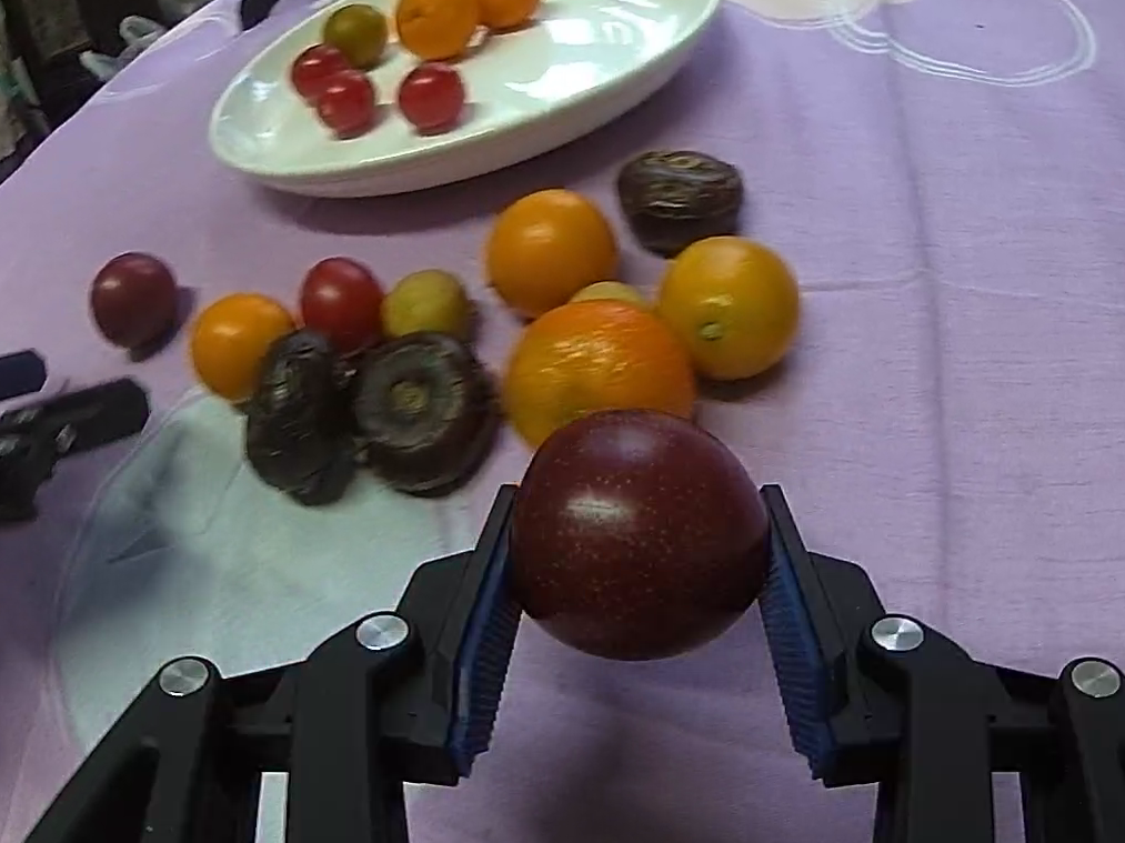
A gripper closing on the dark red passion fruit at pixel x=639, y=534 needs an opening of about 0.040 m.
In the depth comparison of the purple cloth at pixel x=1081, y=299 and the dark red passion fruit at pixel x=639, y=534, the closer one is the dark red passion fruit.
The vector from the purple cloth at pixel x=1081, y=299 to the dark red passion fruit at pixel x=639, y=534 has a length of 0.164 m.
